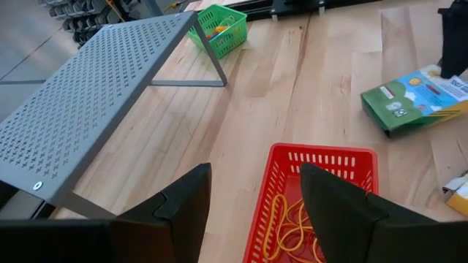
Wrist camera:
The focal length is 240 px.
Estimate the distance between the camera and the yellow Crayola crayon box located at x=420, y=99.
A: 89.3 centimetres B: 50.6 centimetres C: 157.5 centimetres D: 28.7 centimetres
D
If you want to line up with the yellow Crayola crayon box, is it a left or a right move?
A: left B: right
B
